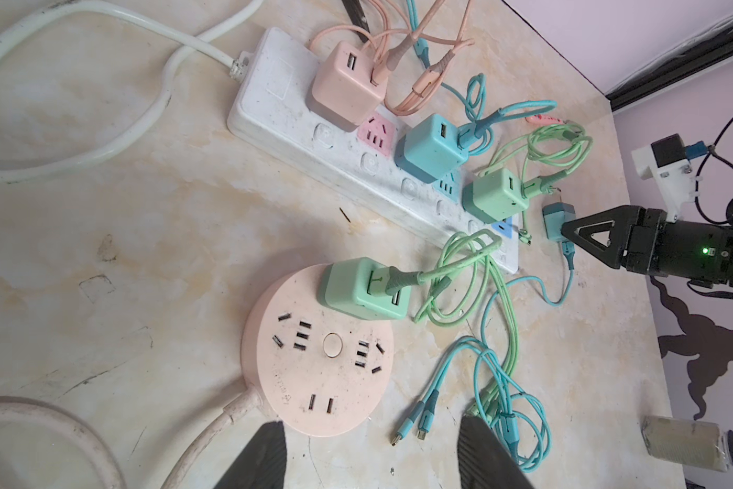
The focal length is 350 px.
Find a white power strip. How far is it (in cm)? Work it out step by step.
Position in the image: (348, 160)
Endpoints: (245, 73), (475, 231)
Size in the image = sqrt((475 - 245)^2 + (231 - 73)^2) = 279 px
Actual size: about 23.0 cm
Depth = focal length * actual size / size in the image = 350 * 23.0 / 279 = 28.9 cm
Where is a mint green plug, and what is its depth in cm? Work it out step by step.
Position in the image: (345, 295)
Endpoints: (323, 274), (408, 303)
Size in the image = sqrt((408 - 323)^2 + (303 - 274)^2) = 90 px
Actual size: about 5.5 cm
Depth = focal length * actual size / size in the image = 350 * 5.5 / 90 = 21.4 cm
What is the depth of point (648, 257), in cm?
37.0
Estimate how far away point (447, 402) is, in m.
0.312
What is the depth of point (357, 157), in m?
0.272
